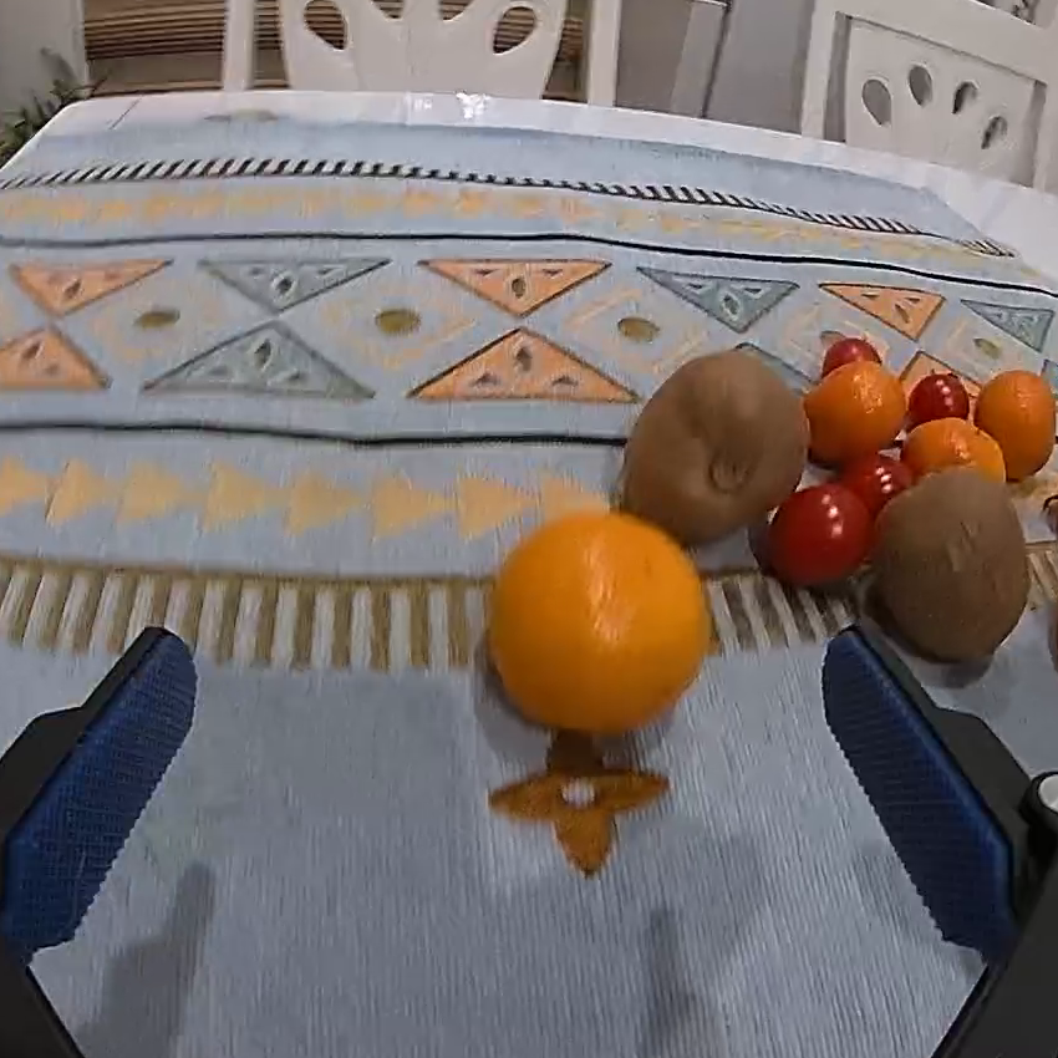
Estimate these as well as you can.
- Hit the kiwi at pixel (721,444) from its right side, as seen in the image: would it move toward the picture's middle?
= yes
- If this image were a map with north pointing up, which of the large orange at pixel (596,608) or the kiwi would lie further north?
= the kiwi
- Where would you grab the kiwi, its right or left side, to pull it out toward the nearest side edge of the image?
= right
